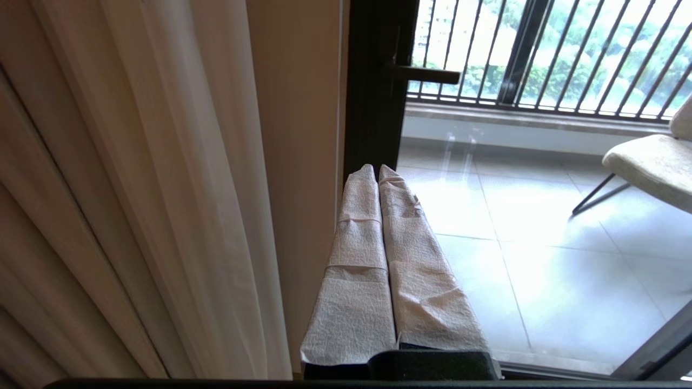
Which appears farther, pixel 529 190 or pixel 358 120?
pixel 529 190

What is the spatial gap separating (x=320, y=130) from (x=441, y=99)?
1.853 meters

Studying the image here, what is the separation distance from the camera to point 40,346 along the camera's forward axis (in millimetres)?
744

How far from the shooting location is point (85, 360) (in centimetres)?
72.6

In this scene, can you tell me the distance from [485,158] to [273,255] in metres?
1.839

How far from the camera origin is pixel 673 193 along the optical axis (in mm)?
1486

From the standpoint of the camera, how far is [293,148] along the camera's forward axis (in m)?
0.592

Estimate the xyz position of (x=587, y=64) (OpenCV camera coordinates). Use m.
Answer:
(1.367, -0.808, 2.013)

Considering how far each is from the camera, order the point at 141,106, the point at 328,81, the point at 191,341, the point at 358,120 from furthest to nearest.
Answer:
1. the point at 191,341
2. the point at 358,120
3. the point at 328,81
4. the point at 141,106

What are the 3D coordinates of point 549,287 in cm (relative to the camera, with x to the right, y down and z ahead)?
(86.7, 35.8, 152.8)

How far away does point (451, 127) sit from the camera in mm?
2207

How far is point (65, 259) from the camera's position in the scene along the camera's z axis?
0.557m

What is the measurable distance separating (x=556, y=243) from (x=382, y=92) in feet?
4.929

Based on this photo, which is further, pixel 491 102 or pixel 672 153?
pixel 491 102

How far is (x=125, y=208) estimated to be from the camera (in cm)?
53.6

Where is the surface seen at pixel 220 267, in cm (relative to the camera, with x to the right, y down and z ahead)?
(-22.2, 10.9, 61.3)

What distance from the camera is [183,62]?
391 millimetres

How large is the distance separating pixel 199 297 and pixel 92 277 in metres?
0.175

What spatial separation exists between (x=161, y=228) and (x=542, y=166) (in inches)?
85.03

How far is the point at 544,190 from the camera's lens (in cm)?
197.8

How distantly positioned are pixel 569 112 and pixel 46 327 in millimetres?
2601

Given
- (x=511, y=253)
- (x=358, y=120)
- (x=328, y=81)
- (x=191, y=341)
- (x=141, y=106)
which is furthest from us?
(x=511, y=253)

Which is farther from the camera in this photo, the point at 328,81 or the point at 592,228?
the point at 592,228
